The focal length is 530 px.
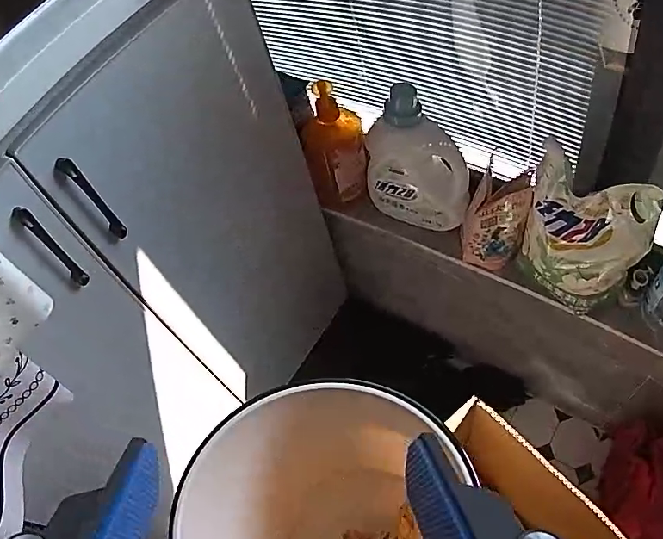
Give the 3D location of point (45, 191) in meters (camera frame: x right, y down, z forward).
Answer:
(-0.261, -0.076, 0.434)

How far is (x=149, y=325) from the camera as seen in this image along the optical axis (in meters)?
0.63

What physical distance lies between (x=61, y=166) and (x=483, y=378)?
2.977ft

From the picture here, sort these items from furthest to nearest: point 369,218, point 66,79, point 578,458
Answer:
point 578,458
point 369,218
point 66,79

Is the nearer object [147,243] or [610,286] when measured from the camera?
[147,243]

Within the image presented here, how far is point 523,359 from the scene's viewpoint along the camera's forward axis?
954 mm

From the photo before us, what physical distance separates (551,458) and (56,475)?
90.9 cm

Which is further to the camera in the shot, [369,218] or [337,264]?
[337,264]

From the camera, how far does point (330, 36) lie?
2.462 feet

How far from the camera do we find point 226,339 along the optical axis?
79.9 cm

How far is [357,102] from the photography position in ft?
2.74

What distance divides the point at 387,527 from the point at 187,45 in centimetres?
56.1

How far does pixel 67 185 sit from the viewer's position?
0.45m

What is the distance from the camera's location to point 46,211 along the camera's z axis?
44.1 cm

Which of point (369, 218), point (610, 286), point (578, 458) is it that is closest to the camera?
point (610, 286)

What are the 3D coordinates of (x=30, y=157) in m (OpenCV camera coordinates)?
(-0.262, -0.103, 0.406)

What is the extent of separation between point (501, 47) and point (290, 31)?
340mm

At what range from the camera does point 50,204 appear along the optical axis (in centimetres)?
44.3

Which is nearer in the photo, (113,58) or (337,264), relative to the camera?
(113,58)

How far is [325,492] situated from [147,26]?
52.4cm

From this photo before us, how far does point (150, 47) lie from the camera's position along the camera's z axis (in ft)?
1.54

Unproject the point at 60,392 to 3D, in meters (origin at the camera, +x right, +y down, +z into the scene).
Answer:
(-0.288, 0.129, 0.502)

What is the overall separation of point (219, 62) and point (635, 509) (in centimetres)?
90.8
